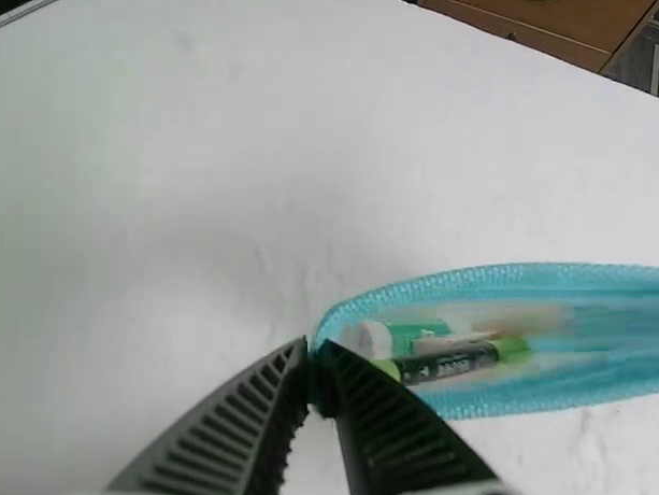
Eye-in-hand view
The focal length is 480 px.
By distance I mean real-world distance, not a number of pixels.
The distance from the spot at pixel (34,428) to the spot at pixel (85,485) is 5 cm.
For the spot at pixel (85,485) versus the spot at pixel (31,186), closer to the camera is the spot at pixel (85,485).
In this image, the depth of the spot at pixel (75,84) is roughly 41 cm.
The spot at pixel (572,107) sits 46 cm from the camera.
